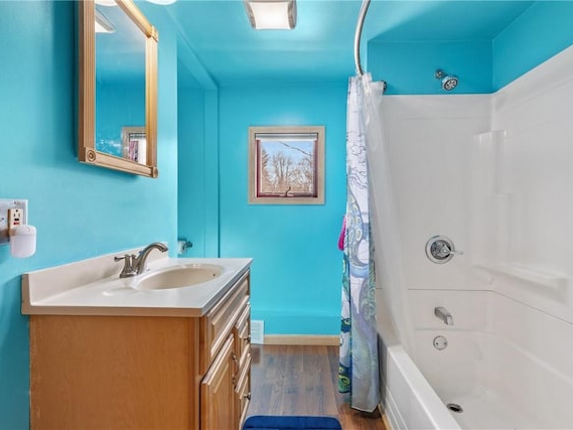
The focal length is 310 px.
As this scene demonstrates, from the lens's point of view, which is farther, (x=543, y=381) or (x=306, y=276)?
(x=306, y=276)

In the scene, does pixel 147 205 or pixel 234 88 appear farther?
pixel 234 88

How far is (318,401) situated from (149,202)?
155cm

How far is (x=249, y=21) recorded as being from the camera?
72.0 inches

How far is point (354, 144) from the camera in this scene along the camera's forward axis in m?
1.79

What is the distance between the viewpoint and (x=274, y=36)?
202 centimetres

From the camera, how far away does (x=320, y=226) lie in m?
2.77

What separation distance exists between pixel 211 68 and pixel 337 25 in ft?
3.55

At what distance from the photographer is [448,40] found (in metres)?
1.92

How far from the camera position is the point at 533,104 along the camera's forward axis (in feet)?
5.13

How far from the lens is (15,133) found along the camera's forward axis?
873 millimetres

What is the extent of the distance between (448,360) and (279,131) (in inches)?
83.3

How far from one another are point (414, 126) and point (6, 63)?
1.88 metres

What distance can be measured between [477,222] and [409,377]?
1.06 m

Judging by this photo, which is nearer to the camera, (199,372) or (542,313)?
(199,372)

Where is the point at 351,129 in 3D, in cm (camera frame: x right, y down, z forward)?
(38, -50, 181)

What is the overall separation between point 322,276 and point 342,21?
1939 mm

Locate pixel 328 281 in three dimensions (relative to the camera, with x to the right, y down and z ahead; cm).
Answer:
(38, 59, 277)

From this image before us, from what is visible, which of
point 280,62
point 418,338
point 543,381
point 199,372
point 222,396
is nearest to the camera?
point 199,372

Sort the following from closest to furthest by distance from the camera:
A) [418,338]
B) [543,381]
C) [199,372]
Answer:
1. [199,372]
2. [543,381]
3. [418,338]

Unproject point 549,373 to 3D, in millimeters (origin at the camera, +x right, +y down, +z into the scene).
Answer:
(1239, 745, 1432)

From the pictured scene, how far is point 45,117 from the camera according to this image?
3.19ft

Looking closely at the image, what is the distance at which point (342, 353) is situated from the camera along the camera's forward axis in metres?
1.84
